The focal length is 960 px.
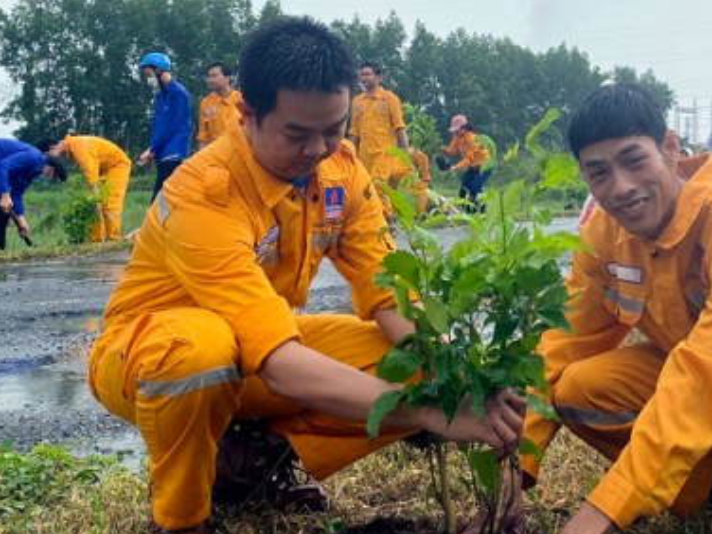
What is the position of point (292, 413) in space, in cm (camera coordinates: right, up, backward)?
(-18, -42, -290)

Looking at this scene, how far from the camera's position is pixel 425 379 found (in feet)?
6.98

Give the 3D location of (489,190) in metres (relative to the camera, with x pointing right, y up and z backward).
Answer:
(0.28, 0.16, -2.00)

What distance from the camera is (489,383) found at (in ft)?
6.75

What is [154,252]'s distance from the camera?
2.85 m

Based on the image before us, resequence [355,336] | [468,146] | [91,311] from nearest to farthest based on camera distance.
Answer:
[355,336] < [91,311] < [468,146]

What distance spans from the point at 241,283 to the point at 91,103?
116ft

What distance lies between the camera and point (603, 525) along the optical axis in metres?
2.17

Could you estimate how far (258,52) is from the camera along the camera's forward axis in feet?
8.20

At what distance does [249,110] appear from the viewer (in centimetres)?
267

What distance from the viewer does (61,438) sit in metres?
4.15

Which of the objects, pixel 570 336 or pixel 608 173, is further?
pixel 570 336

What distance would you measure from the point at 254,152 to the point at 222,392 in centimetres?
66

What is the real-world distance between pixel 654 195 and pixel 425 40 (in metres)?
45.2

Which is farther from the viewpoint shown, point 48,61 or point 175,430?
point 48,61

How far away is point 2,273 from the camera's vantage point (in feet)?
32.7

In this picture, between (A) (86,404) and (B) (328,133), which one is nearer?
(B) (328,133)

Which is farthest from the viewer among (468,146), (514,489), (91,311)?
(468,146)

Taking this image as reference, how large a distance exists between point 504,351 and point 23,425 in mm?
2923

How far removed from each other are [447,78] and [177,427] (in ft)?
149

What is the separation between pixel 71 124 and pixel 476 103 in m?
18.8

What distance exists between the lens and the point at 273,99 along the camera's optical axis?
2.53 meters

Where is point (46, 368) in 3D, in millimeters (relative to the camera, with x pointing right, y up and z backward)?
(-1648, -526, -5524)
